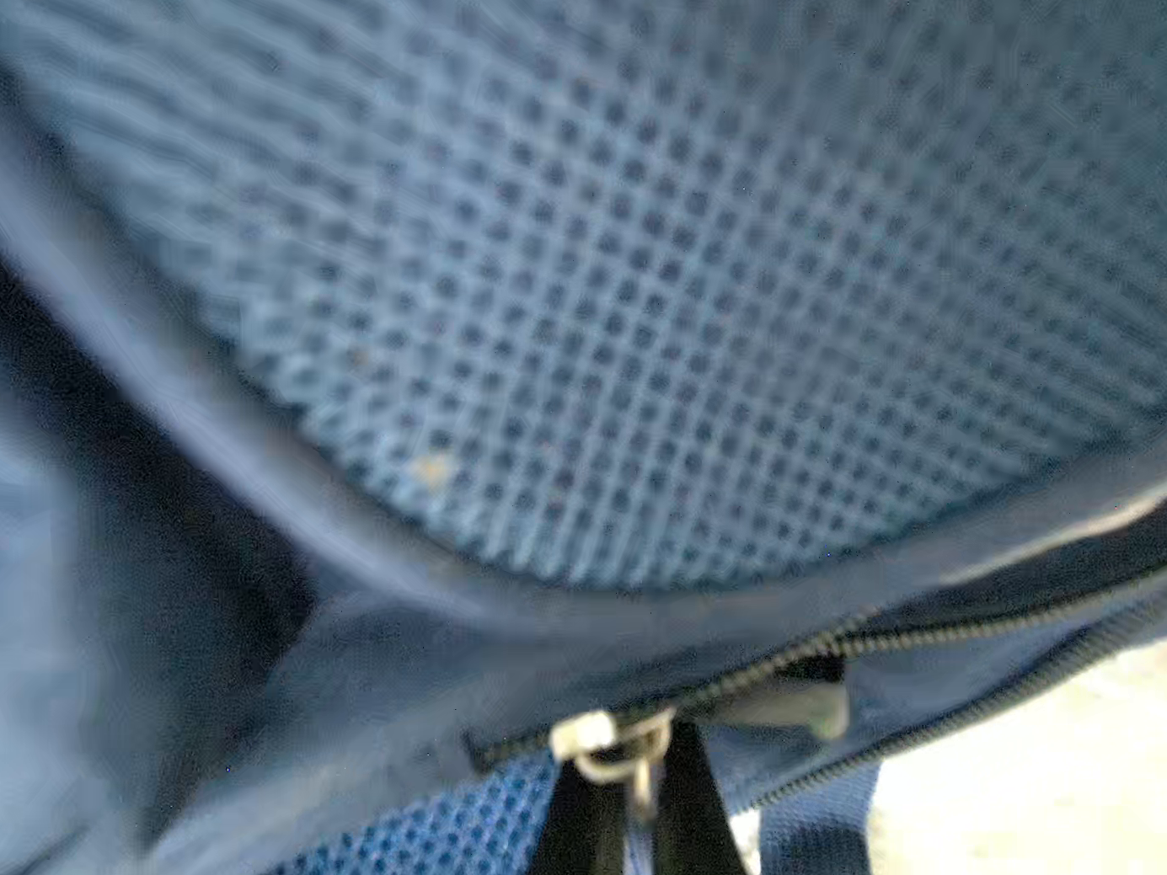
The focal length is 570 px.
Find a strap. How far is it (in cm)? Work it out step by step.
Location: (813, 828)
Edges: (760, 832), (864, 832)
Span in pixels = 864 − 760 = 104 px
Actual span ≈ 2.4 cm
Distance = focal length × actual span / span in pixels = 570 × 2.4 / 104 = 13.2 cm
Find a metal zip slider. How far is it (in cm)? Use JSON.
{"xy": [616, 754], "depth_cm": 7.8}
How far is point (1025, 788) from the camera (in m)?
0.127
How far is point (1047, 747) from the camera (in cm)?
12.5
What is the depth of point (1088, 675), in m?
0.122
